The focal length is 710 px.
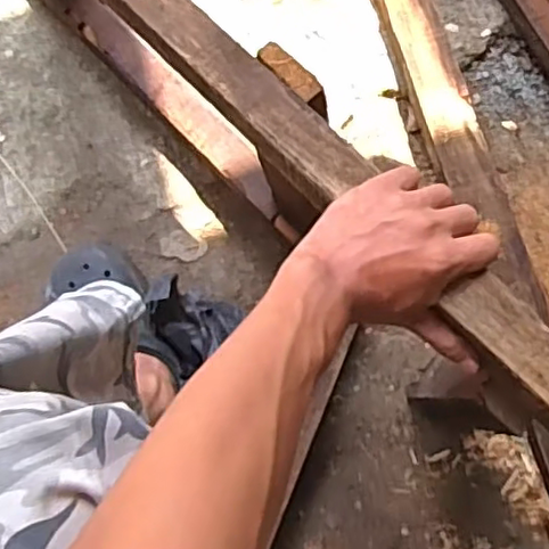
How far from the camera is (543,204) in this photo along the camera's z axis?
2.796ft

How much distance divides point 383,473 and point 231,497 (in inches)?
21.97

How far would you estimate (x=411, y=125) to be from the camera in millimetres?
884

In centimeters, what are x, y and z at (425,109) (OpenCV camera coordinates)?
(18.4, -20.1, 83.3)

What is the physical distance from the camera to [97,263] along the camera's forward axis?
0.80 metres

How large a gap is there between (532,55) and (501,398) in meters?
0.56

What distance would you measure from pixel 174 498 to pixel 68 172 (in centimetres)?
67.3

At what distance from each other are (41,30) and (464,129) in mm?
565

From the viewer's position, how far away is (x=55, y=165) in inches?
34.94

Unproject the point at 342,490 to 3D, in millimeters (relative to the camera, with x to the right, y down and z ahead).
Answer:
(77, 231, 830)

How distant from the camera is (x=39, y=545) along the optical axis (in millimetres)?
307

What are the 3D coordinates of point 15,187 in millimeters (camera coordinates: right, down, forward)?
(-318, -112, 887)

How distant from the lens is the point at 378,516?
822mm

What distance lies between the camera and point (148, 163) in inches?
34.74

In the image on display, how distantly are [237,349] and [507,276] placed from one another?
0.50 m

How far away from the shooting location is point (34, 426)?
32.3 centimetres

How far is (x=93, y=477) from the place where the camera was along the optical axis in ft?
1.08
